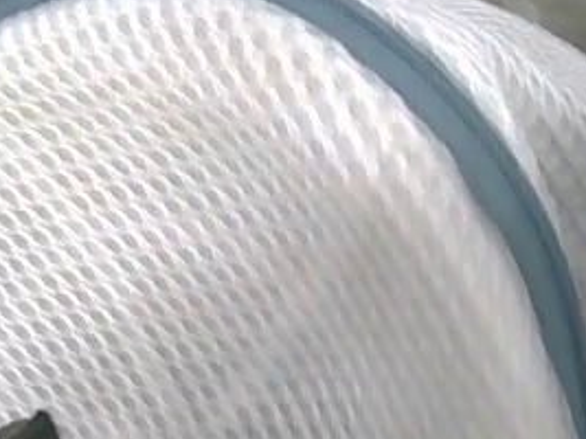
**Question:** In this image, which is closer: pixel 492,5 or pixel 5,396?
**Answer:** Pixel 5,396 is nearer.

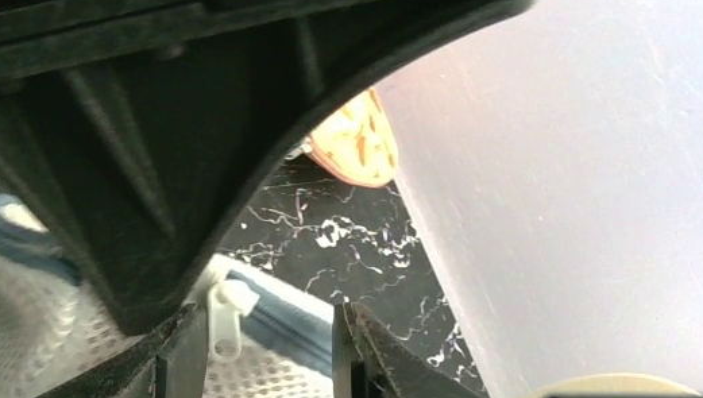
**Question:** In this image, which is closer: pixel 366,243 or pixel 122,64?
**Answer:** Pixel 122,64 is nearer.

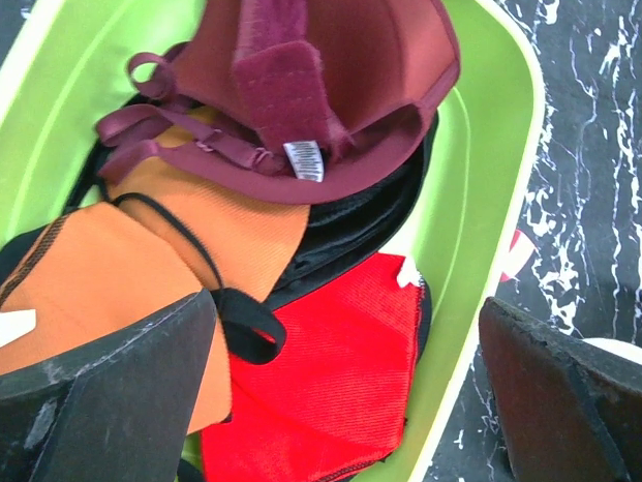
**Question:** In this image, which is closer: pixel 284,198 or pixel 592,57?
**Answer:** Pixel 284,198 is nearer.

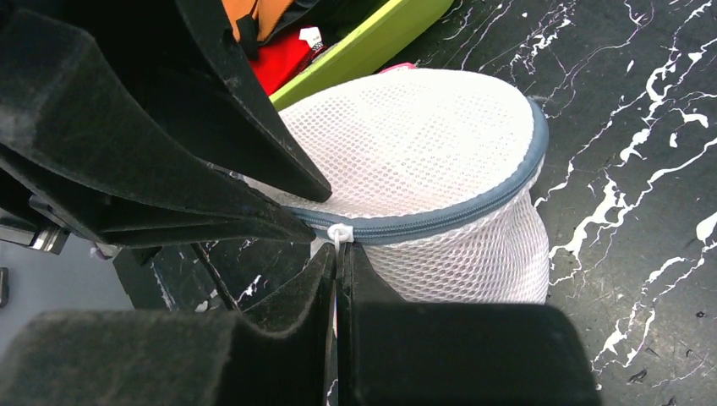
**Question:** In this image, which is closer: pixel 50,214 or pixel 267,245?
**Answer:** Pixel 50,214 is nearer.

